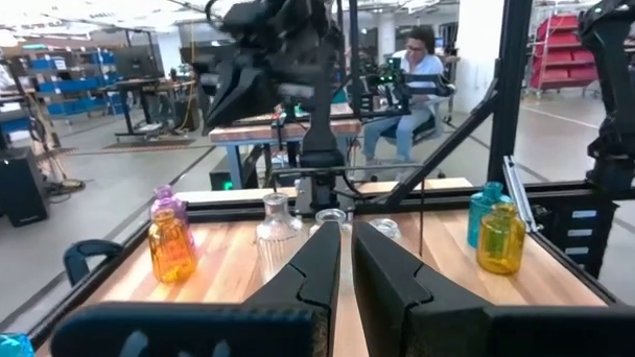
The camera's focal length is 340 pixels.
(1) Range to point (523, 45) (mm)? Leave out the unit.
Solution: 601
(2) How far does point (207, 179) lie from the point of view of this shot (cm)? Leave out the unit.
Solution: 386.8
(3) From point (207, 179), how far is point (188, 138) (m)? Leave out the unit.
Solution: 2.310
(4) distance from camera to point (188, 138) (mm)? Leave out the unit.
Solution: 5843
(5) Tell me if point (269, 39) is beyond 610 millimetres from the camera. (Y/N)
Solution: N
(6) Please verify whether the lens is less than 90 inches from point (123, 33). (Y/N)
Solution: N
